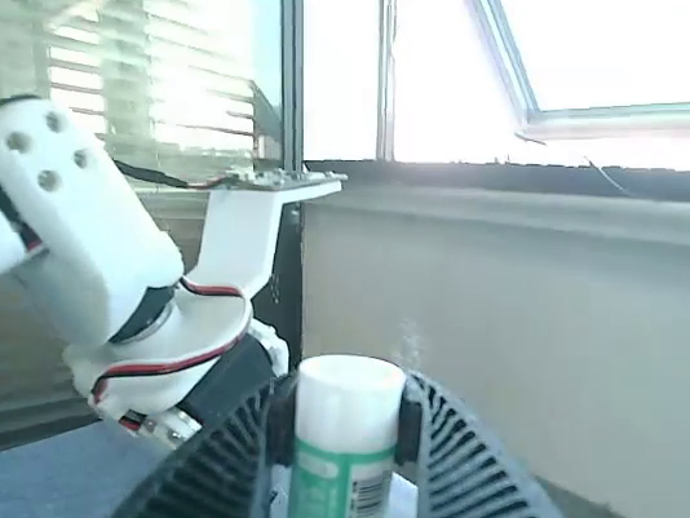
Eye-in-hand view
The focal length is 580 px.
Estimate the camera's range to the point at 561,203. Roughly 18.2 in.
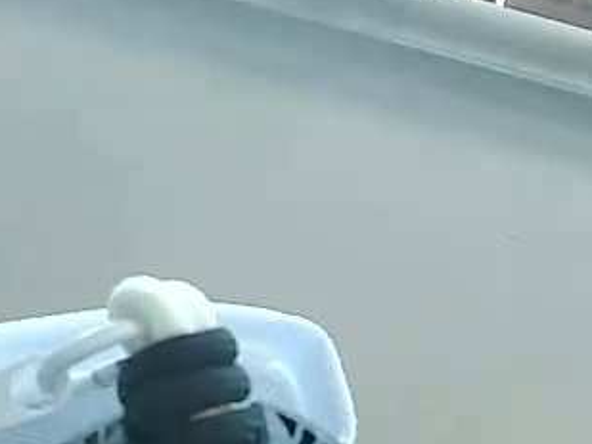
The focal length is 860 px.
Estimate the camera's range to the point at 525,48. Roughly 18.4 in.
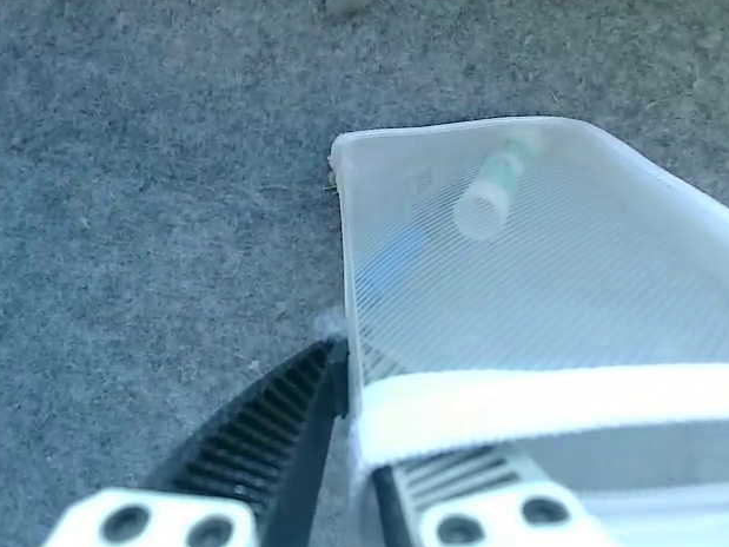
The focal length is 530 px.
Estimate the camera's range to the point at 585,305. Roughly 9.6 in.
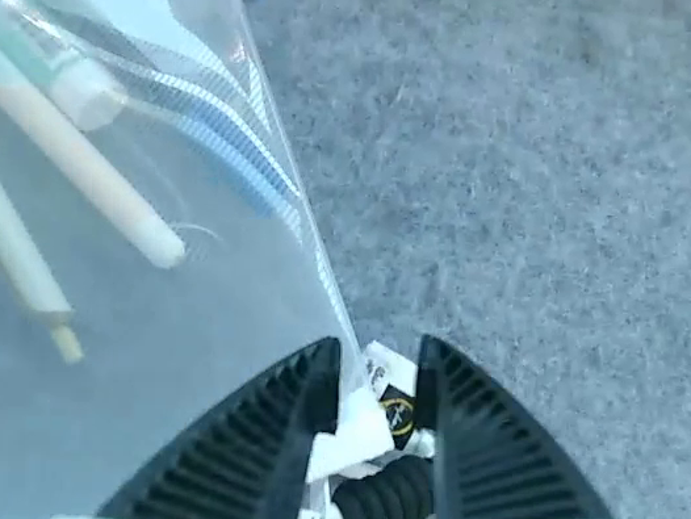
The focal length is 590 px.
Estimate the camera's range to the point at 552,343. Roughly 8.6 in.
